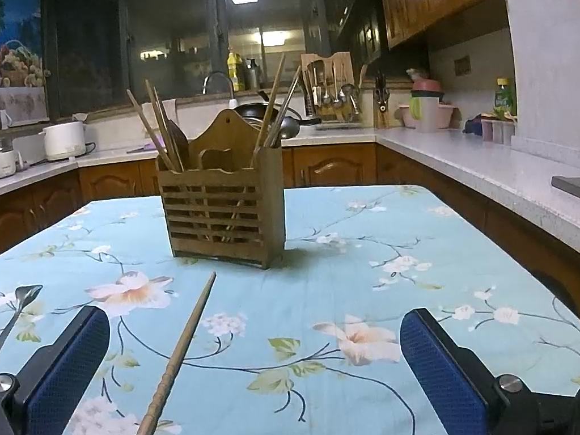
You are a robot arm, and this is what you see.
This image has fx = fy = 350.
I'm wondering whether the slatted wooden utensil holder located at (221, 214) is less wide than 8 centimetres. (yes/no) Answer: no
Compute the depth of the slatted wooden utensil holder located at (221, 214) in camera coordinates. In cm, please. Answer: roughly 41.2 centimetres
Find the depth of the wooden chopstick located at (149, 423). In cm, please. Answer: roughly 18.5 centimetres
